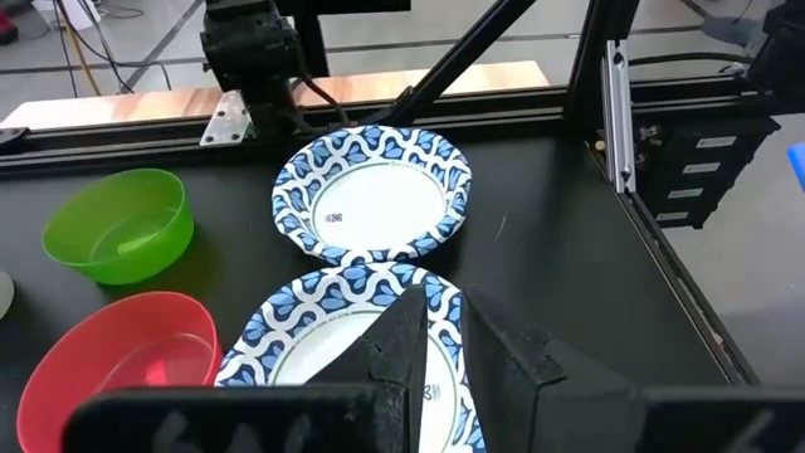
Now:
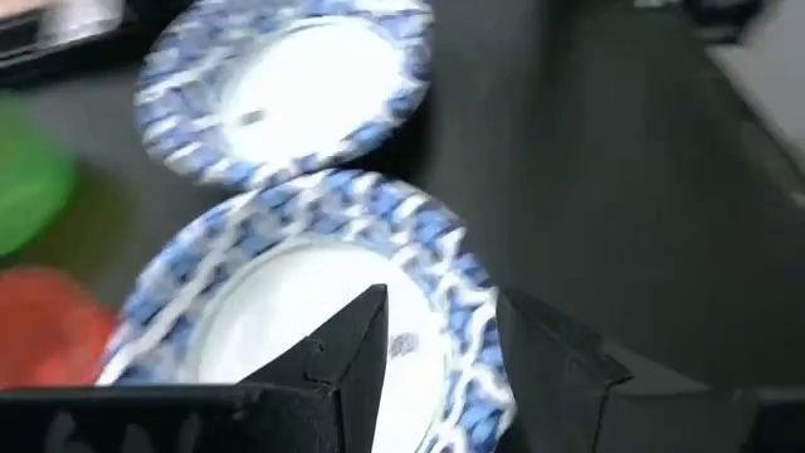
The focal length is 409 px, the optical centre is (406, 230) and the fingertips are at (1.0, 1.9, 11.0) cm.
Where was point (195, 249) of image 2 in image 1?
[293, 298]
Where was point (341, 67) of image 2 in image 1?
[401, 195]
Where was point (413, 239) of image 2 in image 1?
[445, 317]
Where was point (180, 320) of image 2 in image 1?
[271, 347]
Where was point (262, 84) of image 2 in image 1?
[345, 197]
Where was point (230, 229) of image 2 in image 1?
[319, 289]
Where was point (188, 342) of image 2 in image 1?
[271, 366]
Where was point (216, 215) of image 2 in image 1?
[313, 278]
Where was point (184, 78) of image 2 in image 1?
[294, 184]
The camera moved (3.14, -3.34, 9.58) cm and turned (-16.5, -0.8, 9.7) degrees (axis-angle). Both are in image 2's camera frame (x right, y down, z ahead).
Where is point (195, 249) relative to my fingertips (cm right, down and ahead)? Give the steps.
In image 1: (293, 298)
Lens distortion: small
Without the rotation = (293, 298) rotated by (16.5, 0.8, -9.7) degrees = (303, 197)
Disparity in x = 303 − 195 = 108 px
Pixels from centre = 303 − 406 = -103 px
Depth = (focal length × move right − pixels from centre × move ahead) ÷ disparity = (409 × 3.14 − (-103) × 9.58) ÷ 108 = (1284.26 − (-986.74)) ÷ 108 = 2271 ÷ 108 = 21.0 cm
Right of the camera = (x − centre x) × depth ÷ focal length = (195 − 406) × 21.0 ÷ 409 = -10.8 cm
Down from the camera = (y − centre y) × depth ÷ focal length = (249 − 230) × 21.0 ÷ 409 = 1.0 cm
Offset = (right, down, depth) − fingertips = (-10.8, 1.0, 21.0) − (1.0, 1.9, 11.0) = (-11.8, -0.9, 10.0) cm
Between the fingers? no
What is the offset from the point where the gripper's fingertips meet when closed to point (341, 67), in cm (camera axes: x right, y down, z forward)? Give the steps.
In image 1: (401, 195)
Lens distortion: small
Without the rotation = (401, 195) rotated by (16.5, 0.8, -9.7) degrees = (390, 71)
Disparity in x = 390 − 341 = 49 px
Pixels from centre = 390 − 406 = -16 px
Depth = (focal length × move right − pixels from centre × move ahead) ÷ disparity = (409 × 3.14 − (-16) × 9.58) ÷ 49 = (1284.26 − (-153.28)) ÷ 49 = 1437.54 ÷ 49 = 29.3 cm
Right of the camera = (x − centre x) × depth ÷ focal length = (341 − 406) × 29.3 ÷ 409 = -4.7 cm
Down from the camera = (y − centre y) × depth ÷ focal length = (67 − 230) × 29.3 ÷ 409 = -11.7 cm
Offset = (right, down, depth) − fingertips = (-4.7, -11.7, 29.3) − (1.0, 1.9, 11.0) = (-5.7, -13.6, 18.3) cm
Between the fingers? no
